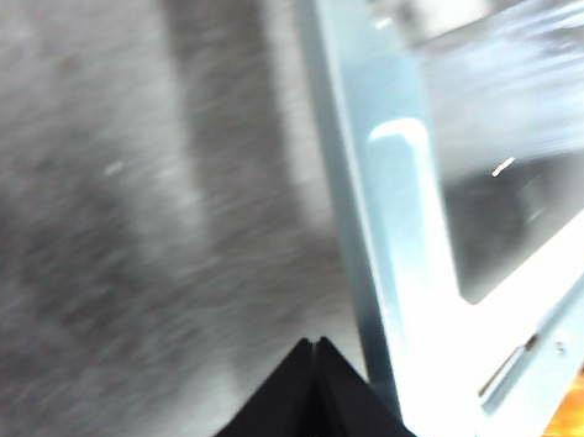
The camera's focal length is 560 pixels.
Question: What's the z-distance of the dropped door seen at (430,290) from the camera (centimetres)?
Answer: 10.4 centimetres

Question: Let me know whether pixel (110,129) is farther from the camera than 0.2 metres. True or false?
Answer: false

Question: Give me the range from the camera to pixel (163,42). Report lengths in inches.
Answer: 4.9 inches

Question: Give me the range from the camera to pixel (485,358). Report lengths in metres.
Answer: 0.136 metres

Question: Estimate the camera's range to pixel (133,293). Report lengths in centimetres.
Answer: 11.7 centimetres

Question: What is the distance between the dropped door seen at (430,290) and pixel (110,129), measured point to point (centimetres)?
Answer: 7.0 centimetres

